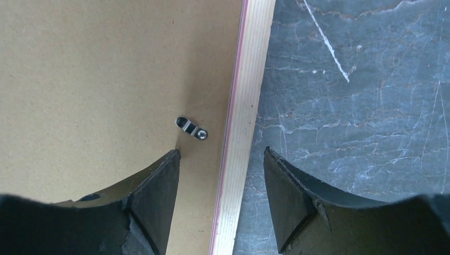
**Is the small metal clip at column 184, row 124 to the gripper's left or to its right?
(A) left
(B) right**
A

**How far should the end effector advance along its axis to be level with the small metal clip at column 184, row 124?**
1.8 cm

